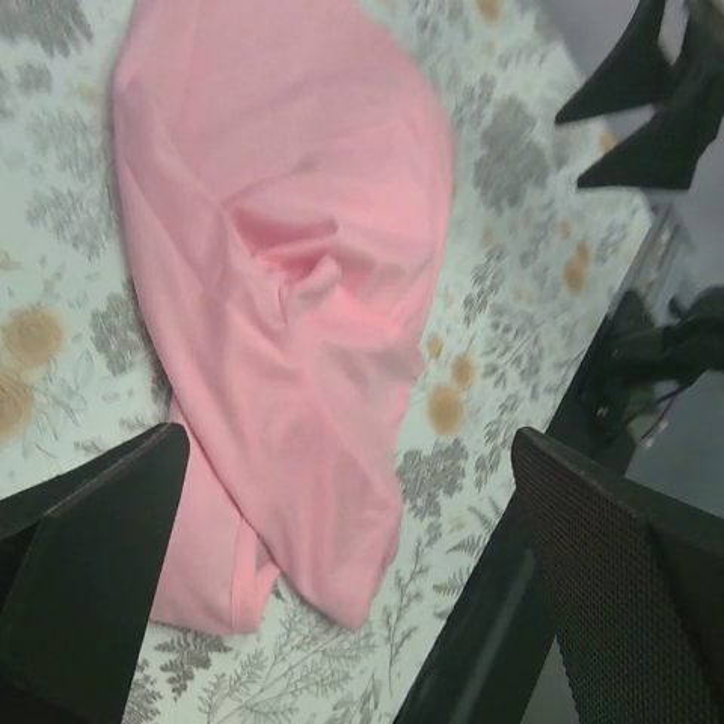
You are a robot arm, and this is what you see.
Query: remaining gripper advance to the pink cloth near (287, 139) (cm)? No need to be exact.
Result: 32 centimetres
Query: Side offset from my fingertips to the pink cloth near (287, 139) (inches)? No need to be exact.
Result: Left 2 inches
